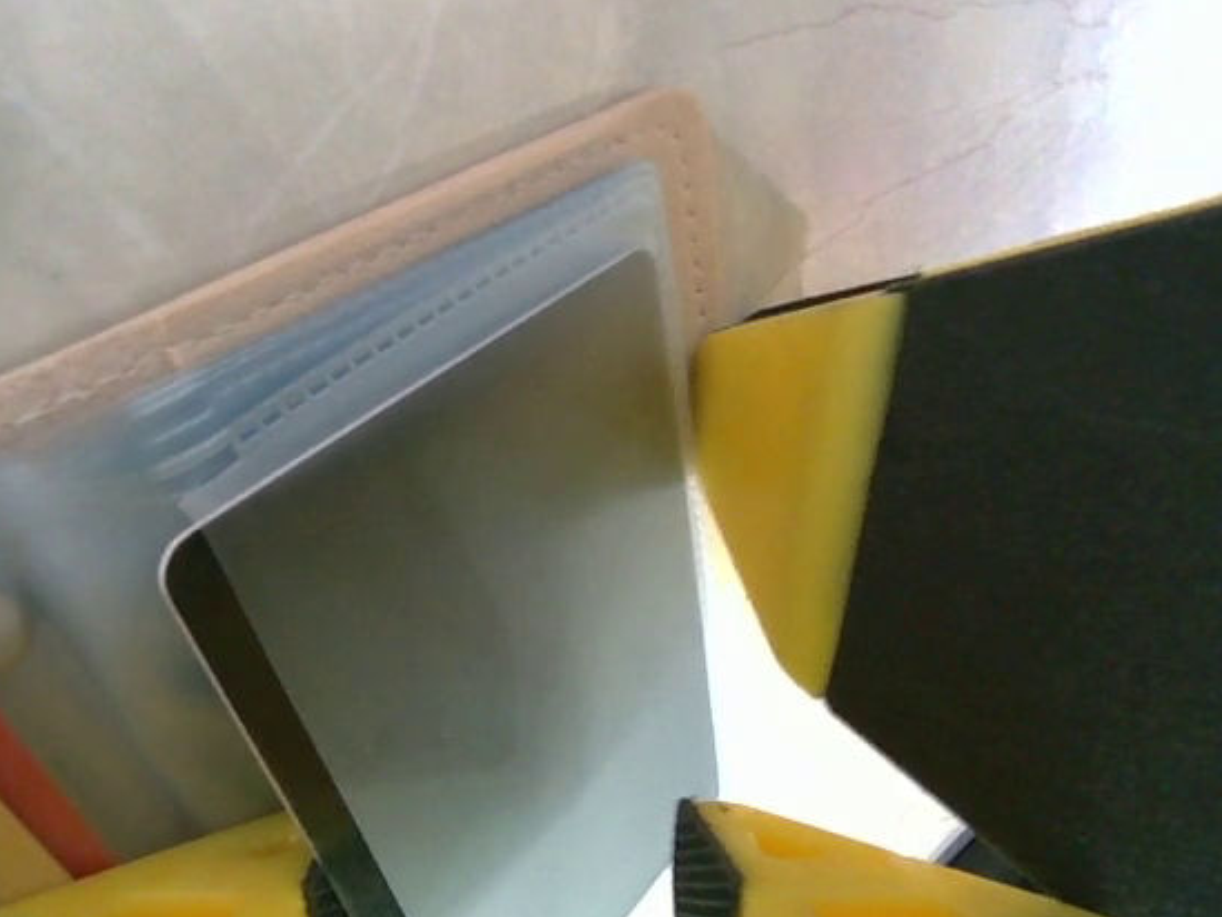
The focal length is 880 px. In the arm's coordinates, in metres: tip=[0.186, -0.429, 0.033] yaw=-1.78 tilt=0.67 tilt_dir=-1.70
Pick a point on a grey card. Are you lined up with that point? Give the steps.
Grey card: pixel (486, 691)
Spot straight below the gripper: (496, 820)
Gap right in the image ≈ -0.001 m
Gap up in the image ≈ 0.017 m
Image right, in the arm's axes = (cos(yaw), sin(yaw)) = (cos(-1.78), sin(-1.78)) = (-0.208, -0.978)
Image up, in the arm's axes = (-sin(yaw), cos(yaw)) = (0.978, -0.208)
Move = gap right × image right + gap up × image up = -0.001 × (-0.208, -0.978) + 0.017 × (0.978, -0.208) = (0.017, -0.003) m
Goal = tip + move = (0.186, -0.429) + (0.017, -0.003) = (0.203, -0.432) m
Distance to move = √(0.017² + (-0.003)²) = 0.017 m
Lined up (within 0.02 m)? 0.017 < 0.02, so yes
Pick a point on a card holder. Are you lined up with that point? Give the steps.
Card holder: pixel (263, 290)
Spot straight below the gripper: (496, 820)
Gap right in the image ≈ -0.017 m
Gap up in the image ≈ 0.059 m
Image right, in the arm's axes = (cos(yaw), sin(yaw)) = (cos(-1.78), sin(-1.78)) = (-0.208, -0.978)
Image up, in the arm's axes = (-sin(yaw), cos(yaw)) = (0.978, -0.208)
Move = gap right × image right + gap up × image up = -0.017 × (-0.208, -0.978) + 0.059 × (0.978, -0.208) = (0.061, 0.004) m
Goal = tip + move = (0.186, -0.429) + (0.061, 0.004) = (0.247, -0.425) m
Distance to move = √(0.061² + 0.004²) = 0.061 m
Lined up (within 0.02 m)? 0.061 ≥ 0.02, so no
